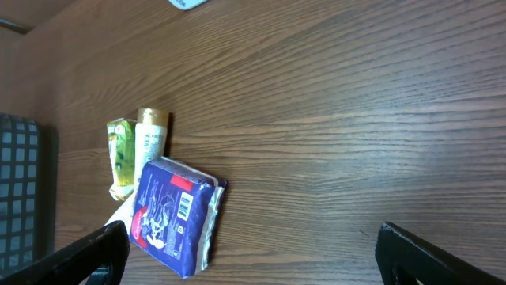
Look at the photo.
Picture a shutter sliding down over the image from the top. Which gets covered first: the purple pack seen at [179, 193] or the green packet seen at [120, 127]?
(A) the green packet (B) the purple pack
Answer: A
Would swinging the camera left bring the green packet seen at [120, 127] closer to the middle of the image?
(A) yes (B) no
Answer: A
